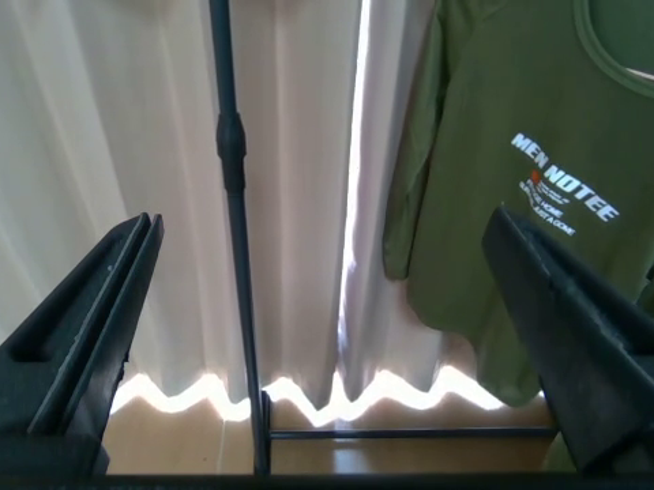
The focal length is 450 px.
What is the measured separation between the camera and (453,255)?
72.1 centimetres

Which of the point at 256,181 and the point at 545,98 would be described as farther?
the point at 256,181

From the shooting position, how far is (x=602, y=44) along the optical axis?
18.41 inches

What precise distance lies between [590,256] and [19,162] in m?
0.849

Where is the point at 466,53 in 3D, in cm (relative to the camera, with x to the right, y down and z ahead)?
(17.6, -24.6, 58.4)

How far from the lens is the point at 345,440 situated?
108.6cm

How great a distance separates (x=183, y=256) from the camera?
0.865 m

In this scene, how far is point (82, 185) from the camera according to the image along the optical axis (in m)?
0.743

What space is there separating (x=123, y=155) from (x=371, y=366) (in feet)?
2.398

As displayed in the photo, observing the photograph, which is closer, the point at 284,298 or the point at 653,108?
the point at 653,108

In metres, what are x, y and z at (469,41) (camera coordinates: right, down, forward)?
(0.177, -0.258, 0.575)

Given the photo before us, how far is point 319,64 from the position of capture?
63.6 centimetres

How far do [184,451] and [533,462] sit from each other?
82.2 centimetres

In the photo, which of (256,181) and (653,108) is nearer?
(653,108)

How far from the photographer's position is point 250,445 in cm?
106.3

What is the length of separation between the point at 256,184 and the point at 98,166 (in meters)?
0.262

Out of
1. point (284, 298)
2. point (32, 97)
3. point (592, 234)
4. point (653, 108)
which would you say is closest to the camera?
point (653, 108)

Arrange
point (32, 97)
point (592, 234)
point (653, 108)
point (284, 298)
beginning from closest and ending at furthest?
point (653, 108), point (592, 234), point (32, 97), point (284, 298)

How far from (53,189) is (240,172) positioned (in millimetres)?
439

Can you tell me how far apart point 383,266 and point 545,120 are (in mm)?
422

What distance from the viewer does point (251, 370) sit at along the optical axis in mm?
781

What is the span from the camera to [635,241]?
19.39 inches

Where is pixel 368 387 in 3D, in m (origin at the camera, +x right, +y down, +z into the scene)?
(0.099, 0.361, 1.140)
